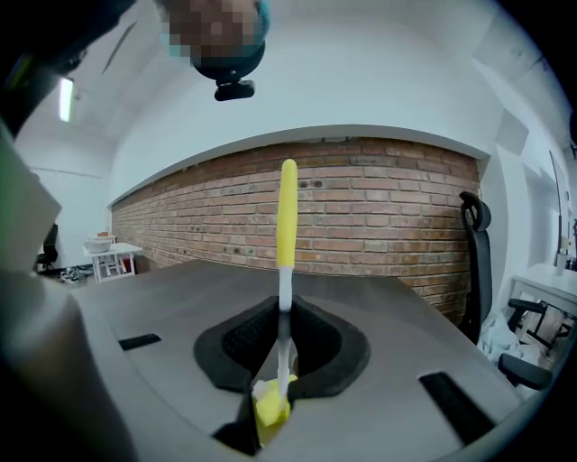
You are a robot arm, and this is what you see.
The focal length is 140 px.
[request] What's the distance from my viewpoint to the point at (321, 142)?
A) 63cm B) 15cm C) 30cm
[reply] A)
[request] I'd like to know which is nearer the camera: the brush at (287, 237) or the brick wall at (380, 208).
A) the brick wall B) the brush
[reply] B)
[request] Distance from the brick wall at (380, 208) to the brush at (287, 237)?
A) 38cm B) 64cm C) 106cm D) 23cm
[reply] B)
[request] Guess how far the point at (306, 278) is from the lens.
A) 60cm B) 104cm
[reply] A)
